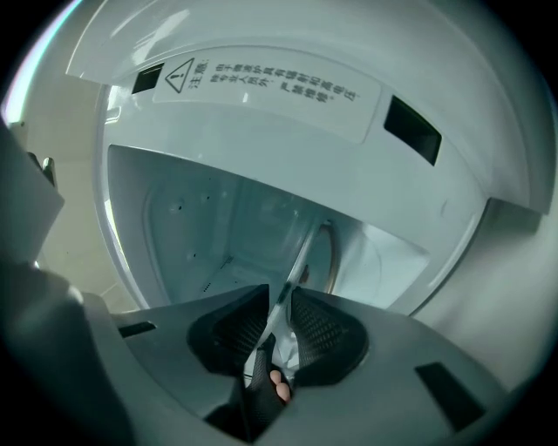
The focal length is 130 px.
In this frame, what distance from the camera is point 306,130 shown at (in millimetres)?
29

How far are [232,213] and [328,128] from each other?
0.998 feet

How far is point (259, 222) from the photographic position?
31.4 centimetres

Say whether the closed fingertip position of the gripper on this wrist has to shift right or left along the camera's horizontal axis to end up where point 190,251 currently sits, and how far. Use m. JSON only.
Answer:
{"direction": "left", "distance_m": 0.154}

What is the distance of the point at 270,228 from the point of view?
1.042ft

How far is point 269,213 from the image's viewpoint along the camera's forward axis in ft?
1.00

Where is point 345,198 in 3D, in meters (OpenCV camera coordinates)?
(0.018, -0.007, 0.033)

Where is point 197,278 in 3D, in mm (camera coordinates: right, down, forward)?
(-171, 117, 239)

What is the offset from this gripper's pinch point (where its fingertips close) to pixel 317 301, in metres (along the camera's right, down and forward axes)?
(0.032, -0.002, -0.031)

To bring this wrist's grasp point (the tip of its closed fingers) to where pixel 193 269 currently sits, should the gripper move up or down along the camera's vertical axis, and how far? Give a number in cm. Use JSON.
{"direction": "down", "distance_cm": 3.9}

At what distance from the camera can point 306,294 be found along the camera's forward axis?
85 mm

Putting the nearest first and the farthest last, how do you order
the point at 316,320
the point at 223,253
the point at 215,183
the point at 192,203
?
the point at 316,320 → the point at 192,203 → the point at 215,183 → the point at 223,253

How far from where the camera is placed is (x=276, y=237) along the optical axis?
324 millimetres

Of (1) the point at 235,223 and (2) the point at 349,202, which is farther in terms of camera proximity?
(1) the point at 235,223

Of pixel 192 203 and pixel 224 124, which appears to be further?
pixel 192 203

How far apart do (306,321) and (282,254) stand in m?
0.26

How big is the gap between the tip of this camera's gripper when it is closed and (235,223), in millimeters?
242

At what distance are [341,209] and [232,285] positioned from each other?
13.91 inches

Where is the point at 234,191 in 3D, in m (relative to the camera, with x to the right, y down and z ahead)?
(-0.100, -0.070, 0.281)

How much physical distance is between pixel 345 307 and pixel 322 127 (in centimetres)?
8.8

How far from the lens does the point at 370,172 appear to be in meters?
0.03

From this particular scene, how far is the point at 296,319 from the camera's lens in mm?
90

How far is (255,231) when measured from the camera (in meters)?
0.32

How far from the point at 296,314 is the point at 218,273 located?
0.30 metres

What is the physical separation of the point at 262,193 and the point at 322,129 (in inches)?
10.48

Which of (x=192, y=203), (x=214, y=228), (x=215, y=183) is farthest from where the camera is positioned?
(x=214, y=228)
